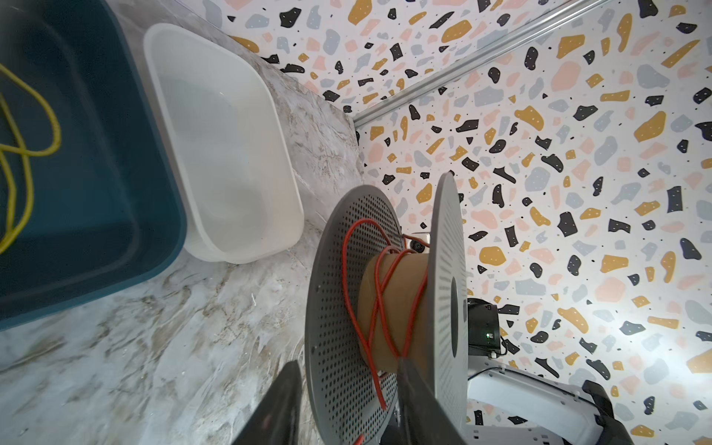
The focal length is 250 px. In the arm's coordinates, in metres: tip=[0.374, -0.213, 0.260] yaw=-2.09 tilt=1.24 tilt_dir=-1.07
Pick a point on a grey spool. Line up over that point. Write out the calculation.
Grey spool: pixel (349, 414)
Where the gripper would land: (103, 377)
Error right in the picture: about 0.059 m
Error up in the picture: about -0.018 m
Picture right, in the arm's axes = (cos(yaw), sin(yaw)) = (cos(-2.09), sin(-2.09)) = (-0.496, -0.868)
Picture up, in the arm's axes = (-sin(yaw), cos(yaw)) = (0.868, -0.496)
Move = error right * picture right + error up * picture up = 0.059 * (-0.496, -0.868) + (-0.018) * (0.868, -0.496) = (-0.045, -0.042) m
New position = tip + move = (0.374, -0.213) + (-0.045, -0.042) = (0.329, -0.255) m
Length of the move = sqrt((-0.045)^2 + (-0.042)^2) = 0.062 m
Lined up before moving (within 0.02 m)? 0.062 >= 0.02, so no
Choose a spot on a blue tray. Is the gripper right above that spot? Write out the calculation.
Blue tray: pixel (102, 235)
Where the gripper would land: (103, 377)
Error right in the picture: about -0.040 m
Error up in the picture: about 0.107 m
Picture right, in the arm's axes = (cos(yaw), sin(yaw)) = (cos(-2.09), sin(-2.09)) = (-0.496, -0.868)
Picture up, in the arm's axes = (-sin(yaw), cos(yaw)) = (0.868, -0.496)
Move = error right * picture right + error up * picture up = -0.040 * (-0.496, -0.868) + 0.107 * (0.868, -0.496) = (0.113, -0.018) m
New position = tip + move = (0.374, -0.213) + (0.113, -0.018) = (0.487, -0.231) m
Length of the move = sqrt(0.113^2 + (-0.018)^2) = 0.114 m
Lined up (within 0.02 m)? 0.114 >= 0.02, so no
